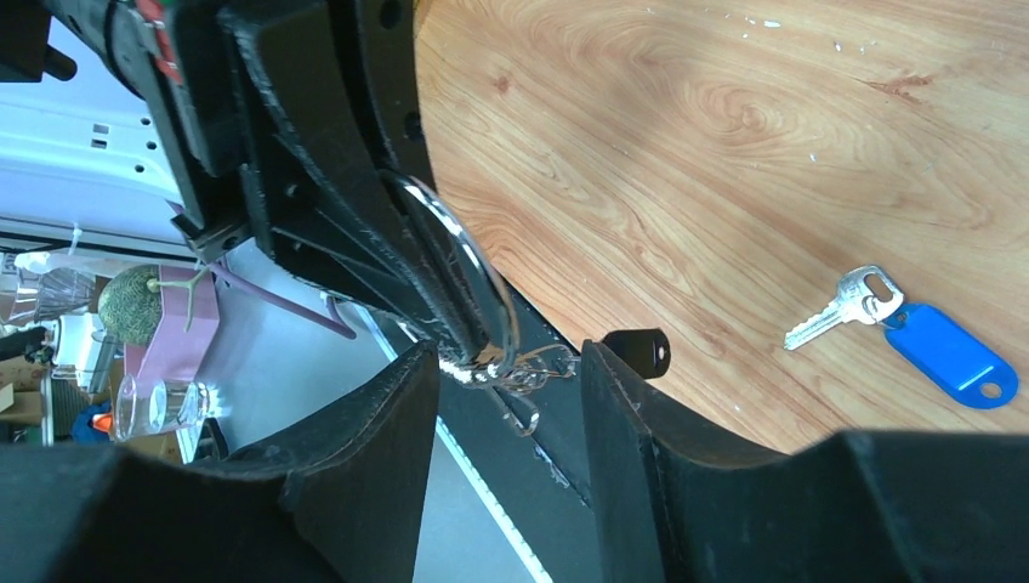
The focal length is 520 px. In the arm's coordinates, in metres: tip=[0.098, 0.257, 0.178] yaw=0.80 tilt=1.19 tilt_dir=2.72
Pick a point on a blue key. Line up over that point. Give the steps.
Blue key: pixel (973, 375)
Spot straight below the gripper: (715, 365)
Error right in the picture ≈ 0.102 m
Error up in the picture ≈ -0.008 m
Picture right, in the arm's axes = (cos(yaw), sin(yaw)) = (cos(0.80), sin(0.80)) = (0.697, 0.717)
Picture up, in the arm's axes = (-sin(yaw), cos(yaw)) = (-0.717, 0.697)
Move = error right * picture right + error up * picture up = 0.102 * (0.697, 0.717) + (-0.008) * (-0.717, 0.697) = (0.077, 0.068) m
Target = tip + move = (0.098, 0.257) + (0.077, 0.068) = (0.175, 0.325) m
Distance to move = sqrt(0.077^2 + 0.068^2) = 0.103 m
Lined up already (within 0.02 m)? 0.103 >= 0.02, so no
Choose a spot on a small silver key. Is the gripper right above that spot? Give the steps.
Small silver key: pixel (856, 306)
Spot straight below the gripper: (715, 365)
Error right in the picture ≈ 0.066 m
Error up in the picture ≈ 0.024 m
Picture right, in the arm's axes = (cos(yaw), sin(yaw)) = (cos(0.80), sin(0.80)) = (0.697, 0.717)
Picture up, in the arm's axes = (-sin(yaw), cos(yaw)) = (-0.717, 0.697)
Move = error right * picture right + error up * picture up = 0.066 * (0.697, 0.717) + 0.024 * (-0.717, 0.697) = (0.029, 0.064) m
Target = tip + move = (0.098, 0.257) + (0.029, 0.064) = (0.127, 0.321) m
Distance to move = sqrt(0.029^2 + 0.064^2) = 0.070 m
Lined up (within 0.02 m)? 0.070 >= 0.02, so no
